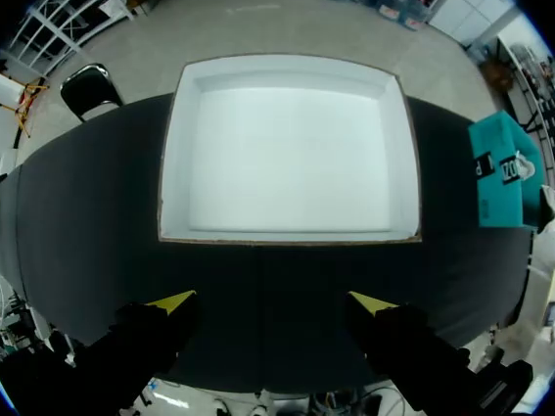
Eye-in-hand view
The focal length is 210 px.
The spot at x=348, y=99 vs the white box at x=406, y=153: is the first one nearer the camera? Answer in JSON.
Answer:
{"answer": false}
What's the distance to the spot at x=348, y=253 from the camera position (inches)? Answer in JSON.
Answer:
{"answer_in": 13.7}
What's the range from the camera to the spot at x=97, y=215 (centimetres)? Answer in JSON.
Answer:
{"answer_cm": 34.5}
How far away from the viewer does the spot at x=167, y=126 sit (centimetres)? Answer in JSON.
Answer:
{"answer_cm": 25.2}
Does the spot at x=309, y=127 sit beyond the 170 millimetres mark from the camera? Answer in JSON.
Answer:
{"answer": true}
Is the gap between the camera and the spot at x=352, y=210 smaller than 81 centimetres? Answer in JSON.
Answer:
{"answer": true}
